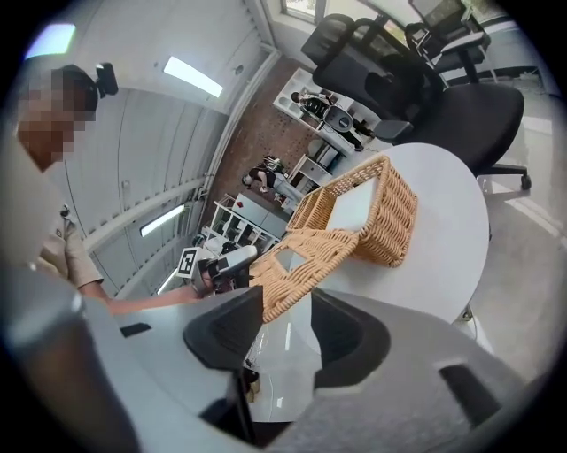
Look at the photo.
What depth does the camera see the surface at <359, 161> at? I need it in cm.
approximately 185.7 cm
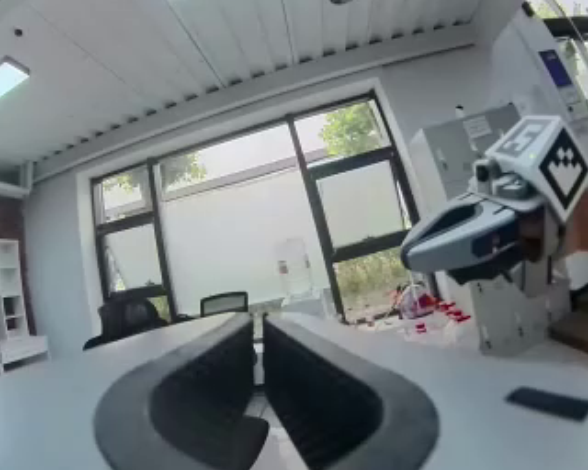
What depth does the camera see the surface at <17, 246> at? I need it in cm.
approximately 242.8 cm
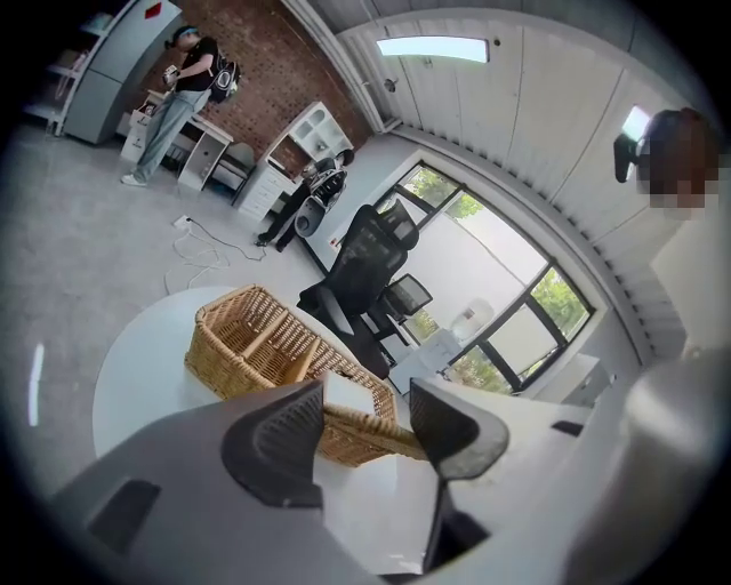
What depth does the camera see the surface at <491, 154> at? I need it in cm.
approximately 159.3 cm
